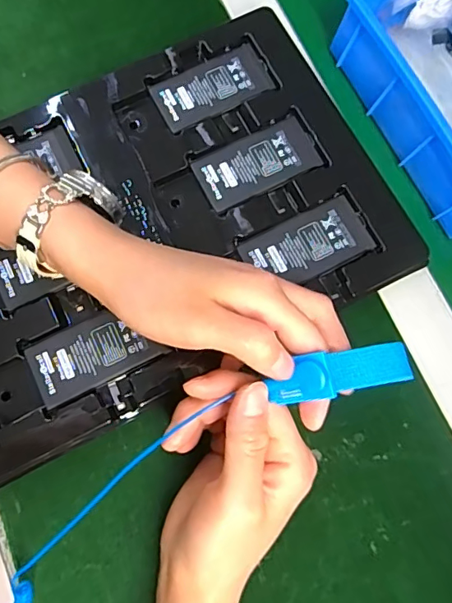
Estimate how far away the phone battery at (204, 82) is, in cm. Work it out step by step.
Edges: (160, 112), (265, 64)
Actual span ≈ 8.7 cm
Span in pixels = √((265 - 160)² + (112 - 64)²) = 115 px
Focal length ≈ 490 px
Depth = focal length × actual span / span in pixels = 490 × 8.7 / 115 = 37.1 cm
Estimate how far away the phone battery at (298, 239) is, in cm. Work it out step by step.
Edges: (243, 261), (352, 206)
Actual span ≈ 8.3 cm
Span in pixels = √((352 - 243)² + (261 - 206)²) = 122 px
Depth = focal length × actual span / span in pixels = 490 × 8.3 / 122 = 33.3 cm
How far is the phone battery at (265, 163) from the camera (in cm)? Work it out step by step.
Edges: (202, 190), (312, 137)
Actual span ≈ 8.7 cm
Span in pixels = √((312 - 202)² + (190 - 137)²) = 122 px
Depth = focal length × actual span / span in pixels = 490 × 8.7 / 122 = 34.9 cm
